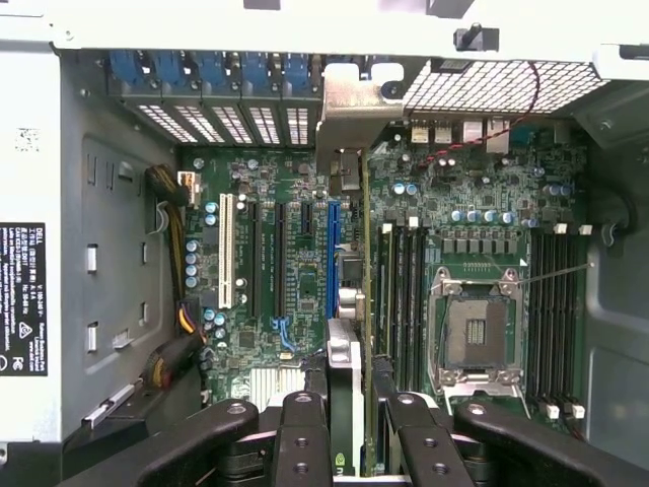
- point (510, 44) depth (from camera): 16.6 cm.
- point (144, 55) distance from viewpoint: 19.0 cm.
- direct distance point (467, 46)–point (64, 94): 17.1 cm.
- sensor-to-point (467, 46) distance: 16.6 cm.
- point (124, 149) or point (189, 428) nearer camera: Point (189, 428).
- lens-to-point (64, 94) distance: 16.6 cm.
